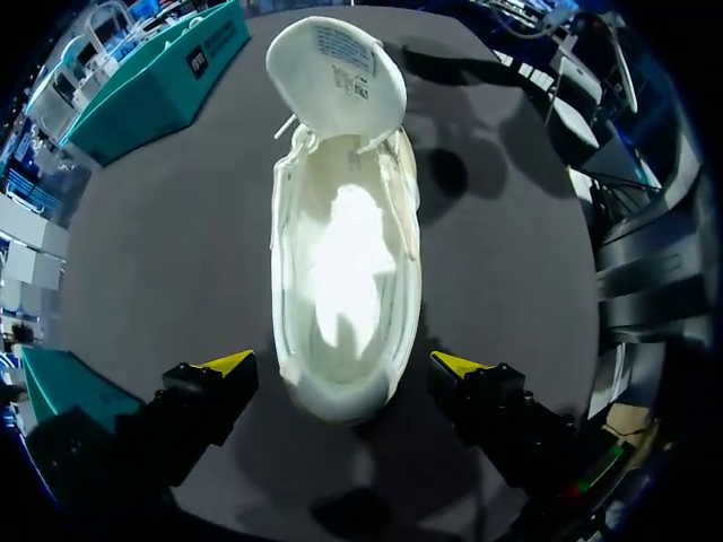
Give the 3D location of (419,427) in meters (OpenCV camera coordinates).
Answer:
(0.060, 0.144, 0.180)

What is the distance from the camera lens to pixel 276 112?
0.255 meters

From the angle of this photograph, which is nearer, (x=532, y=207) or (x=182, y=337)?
(x=182, y=337)

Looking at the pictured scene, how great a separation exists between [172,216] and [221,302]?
0.137 m

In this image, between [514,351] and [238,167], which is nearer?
[514,351]

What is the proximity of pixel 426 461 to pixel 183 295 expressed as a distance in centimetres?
30.0

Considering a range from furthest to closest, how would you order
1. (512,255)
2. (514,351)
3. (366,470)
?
(512,255)
(514,351)
(366,470)

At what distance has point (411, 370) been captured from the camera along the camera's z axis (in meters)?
0.192

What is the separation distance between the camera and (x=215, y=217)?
223mm

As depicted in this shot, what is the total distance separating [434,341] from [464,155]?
0.697ft

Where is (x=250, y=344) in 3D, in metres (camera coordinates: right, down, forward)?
(-0.095, 0.068, 0.196)

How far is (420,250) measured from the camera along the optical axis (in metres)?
0.214

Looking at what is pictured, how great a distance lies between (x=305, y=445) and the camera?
0.578 ft

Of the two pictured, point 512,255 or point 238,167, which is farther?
point 238,167

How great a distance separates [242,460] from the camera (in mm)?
169

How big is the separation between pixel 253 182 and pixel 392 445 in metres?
0.301

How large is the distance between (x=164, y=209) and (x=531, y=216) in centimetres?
45.4

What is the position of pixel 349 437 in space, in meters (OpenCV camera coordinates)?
(-0.004, 0.152, 0.179)

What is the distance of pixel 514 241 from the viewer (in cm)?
21.6

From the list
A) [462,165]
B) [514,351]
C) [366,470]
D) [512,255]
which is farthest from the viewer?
[462,165]

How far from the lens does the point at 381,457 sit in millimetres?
173

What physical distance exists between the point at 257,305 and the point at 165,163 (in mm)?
274

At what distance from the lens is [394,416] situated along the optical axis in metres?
0.183
